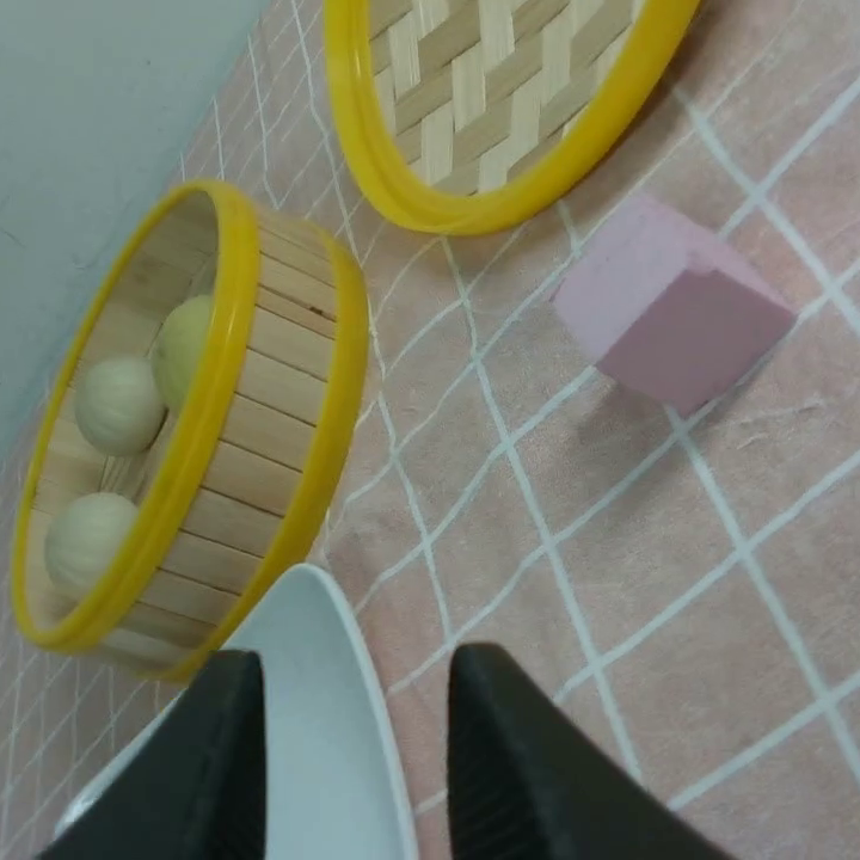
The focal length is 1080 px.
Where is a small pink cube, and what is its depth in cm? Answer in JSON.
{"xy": [674, 314], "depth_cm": 24.4}
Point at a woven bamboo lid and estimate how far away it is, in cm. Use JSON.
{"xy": [472, 79], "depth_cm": 40.8}
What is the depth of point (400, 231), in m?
0.440
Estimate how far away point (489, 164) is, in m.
0.386
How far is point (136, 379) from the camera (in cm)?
54.3
